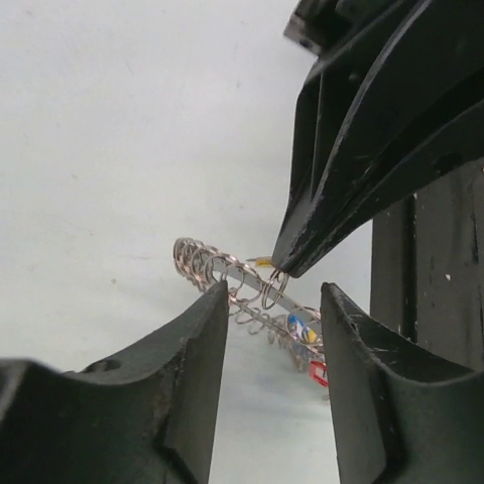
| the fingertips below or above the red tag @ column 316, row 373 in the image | above |
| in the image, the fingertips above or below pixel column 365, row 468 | above |
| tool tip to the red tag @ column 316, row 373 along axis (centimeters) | 5.1 |
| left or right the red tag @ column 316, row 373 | right |
